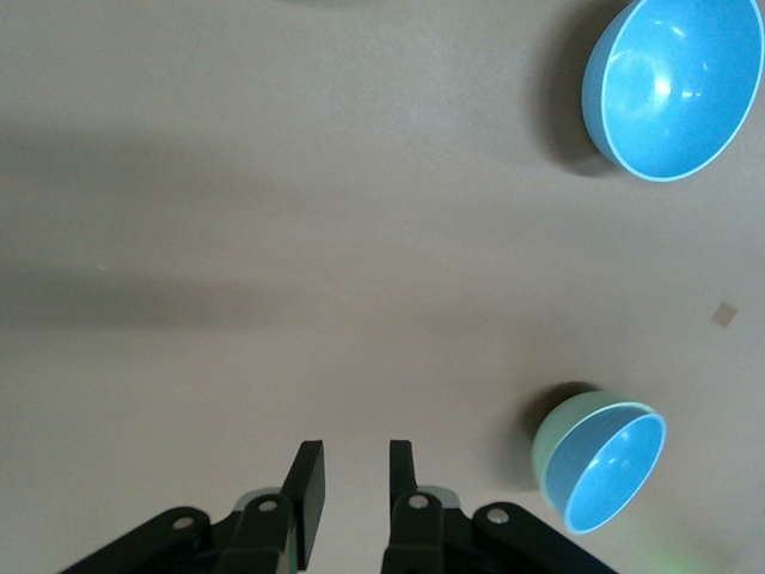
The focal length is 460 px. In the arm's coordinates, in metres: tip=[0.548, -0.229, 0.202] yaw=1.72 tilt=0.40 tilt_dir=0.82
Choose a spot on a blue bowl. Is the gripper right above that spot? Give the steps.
Blue bowl: at (614, 469)
Going straight down, the gripper lands at: (301, 271)
Gap right in the picture ≈ 0.293 m
Gap up in the picture ≈ -0.234 m
Picture right, in the arm's axes = (cos(yaw), sin(yaw)) = (cos(1.72), sin(1.72)) = (-0.149, 0.989)
Picture up, in the arm's axes = (-sin(yaw), cos(yaw)) = (-0.989, -0.149)
Move = gap right × picture right + gap up × picture up = 0.293 × (-0.149, 0.989) + (-0.234) × (-0.989, -0.149) = (0.188, 0.325) m
New position = tip + move = (0.548, -0.229) + (0.188, 0.325) = (0.736, 0.096) m
Length of the move = √(0.188² + 0.325²) = 0.375 m
Lined up (within 0.02 m)? 0.375 ≥ 0.02, so no
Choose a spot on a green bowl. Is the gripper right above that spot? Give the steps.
Green bowl: at (557, 433)
Going straight down, the gripper lands at: (301, 271)
Gap right in the picture ≈ 0.214 m
Gap up in the picture ≈ -0.166 m
Picture right, in the arm's axes = (cos(yaw), sin(yaw)) = (cos(1.72), sin(1.72)) = (-0.149, 0.989)
Picture up, in the arm's axes = (-sin(yaw), cos(yaw)) = (-0.989, -0.149)
Move = gap right × picture right + gap up × picture up = 0.214 × (-0.149, 0.989) + (-0.166) × (-0.989, -0.149) = (0.132, 0.236) m
New position = tip + move = (0.548, -0.229) + (0.132, 0.236) = (0.680, 0.007) m
Length of the move = √(0.132² + 0.236²) = 0.270 m
Lined up (within 0.02 m)? 0.270 ≥ 0.02, so no
